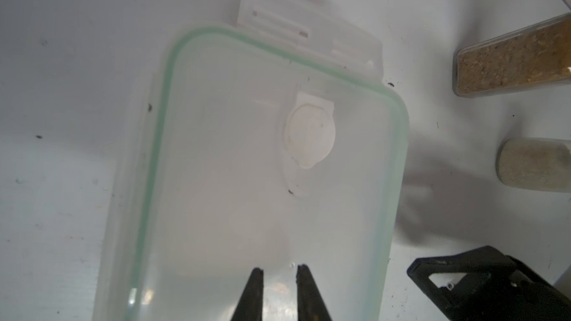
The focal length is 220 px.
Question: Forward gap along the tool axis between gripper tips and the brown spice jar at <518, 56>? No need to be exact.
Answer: 15 centimetres

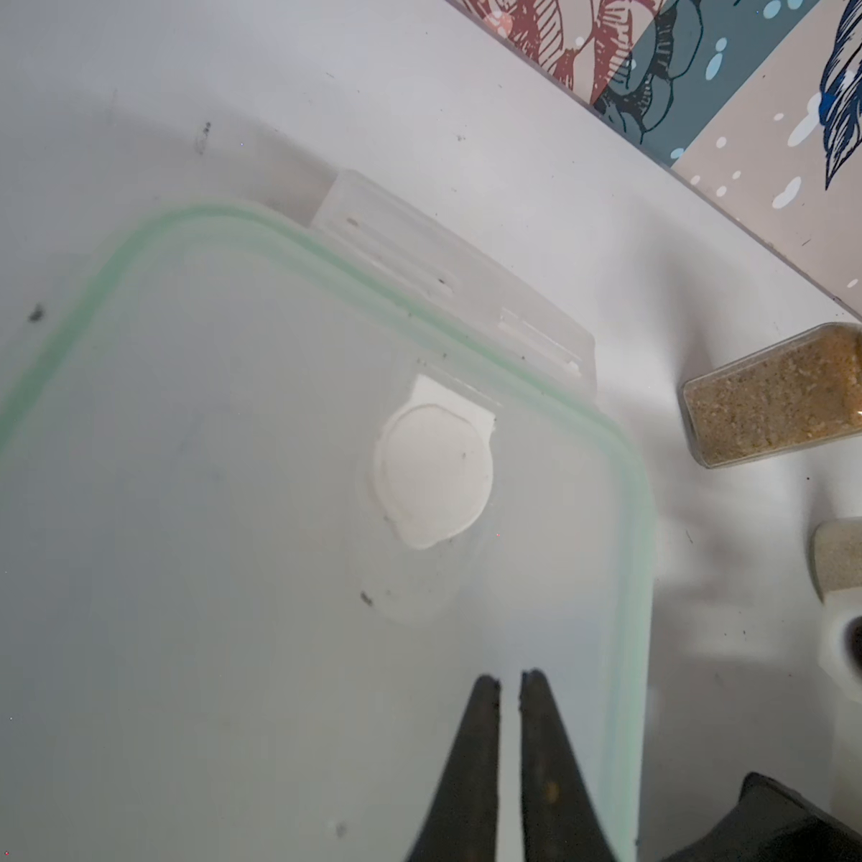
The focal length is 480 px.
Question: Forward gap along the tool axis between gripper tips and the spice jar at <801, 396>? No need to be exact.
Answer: 15 centimetres

